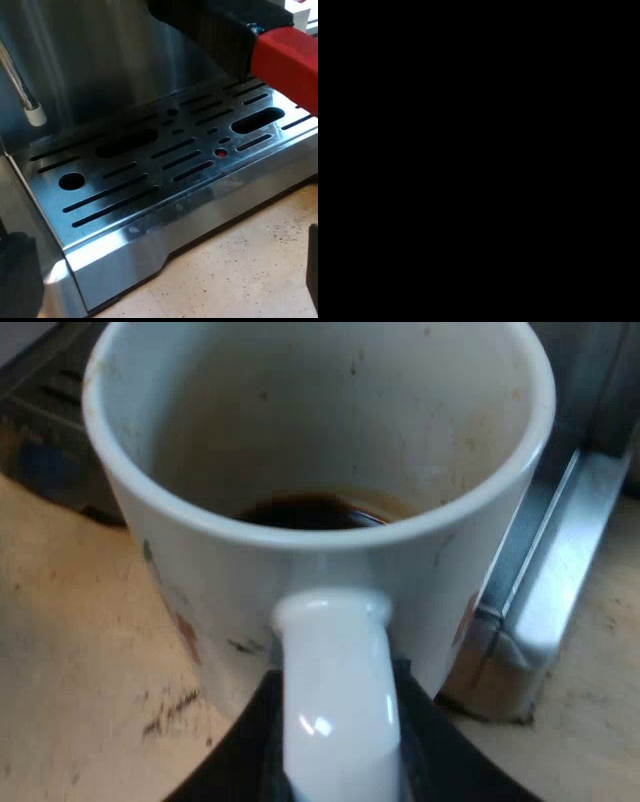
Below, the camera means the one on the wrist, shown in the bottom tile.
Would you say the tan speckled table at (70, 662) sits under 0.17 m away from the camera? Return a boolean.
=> False
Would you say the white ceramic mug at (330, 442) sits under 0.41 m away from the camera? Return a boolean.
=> True
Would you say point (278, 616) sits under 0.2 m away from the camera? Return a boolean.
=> True
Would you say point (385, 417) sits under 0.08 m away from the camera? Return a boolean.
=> False
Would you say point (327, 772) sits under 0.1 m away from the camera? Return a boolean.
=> True
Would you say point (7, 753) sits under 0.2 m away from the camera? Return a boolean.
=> False
